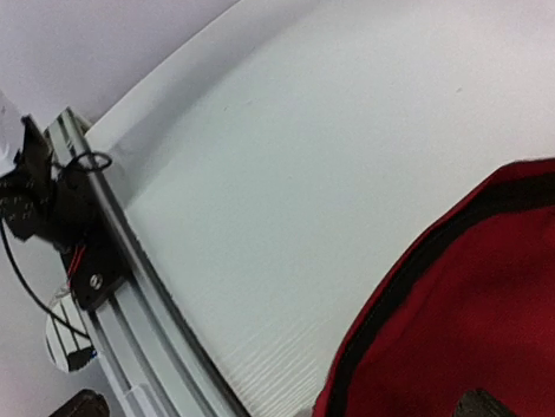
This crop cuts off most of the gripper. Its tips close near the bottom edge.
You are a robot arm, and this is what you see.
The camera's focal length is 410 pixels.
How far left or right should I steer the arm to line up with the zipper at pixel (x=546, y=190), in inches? 7.3 inches right.
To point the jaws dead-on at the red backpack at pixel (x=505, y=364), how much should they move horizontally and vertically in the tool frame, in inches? 5.7 inches right, 4.3 inches down.
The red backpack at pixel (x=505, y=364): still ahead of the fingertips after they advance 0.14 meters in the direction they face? Nope.
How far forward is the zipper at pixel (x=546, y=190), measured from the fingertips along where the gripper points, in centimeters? 17.5 centimeters.
